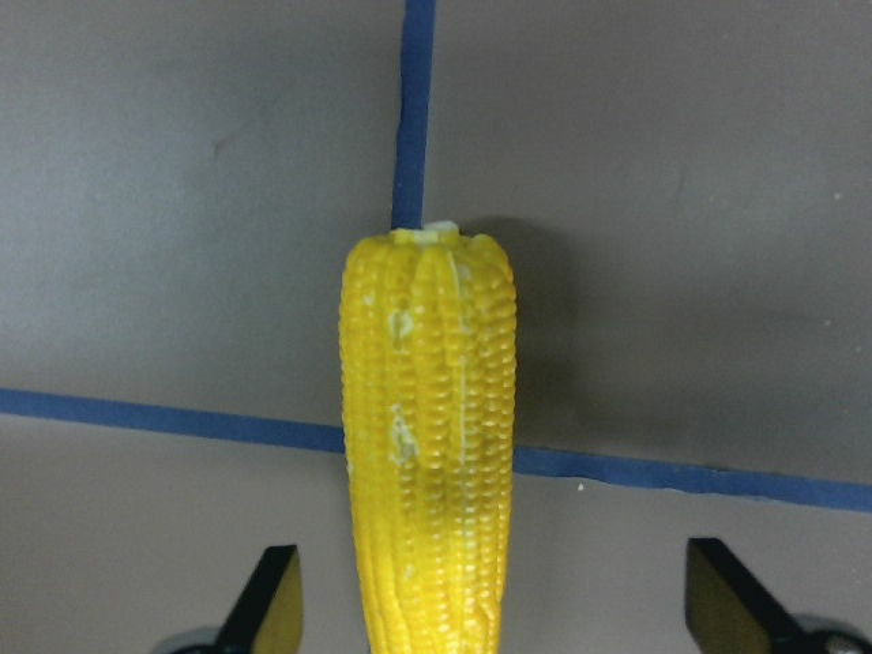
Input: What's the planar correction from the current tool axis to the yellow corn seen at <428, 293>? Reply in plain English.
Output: Aligning the claw with the yellow corn seen at <428, 293> in the gripper's own frame takes 0.015 metres left and 0.066 metres up.
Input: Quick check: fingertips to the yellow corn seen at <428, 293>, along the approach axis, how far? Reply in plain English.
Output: The forward distance from the fingertips along the gripper's pointing direction to the yellow corn seen at <428, 293> is 0.011 metres.
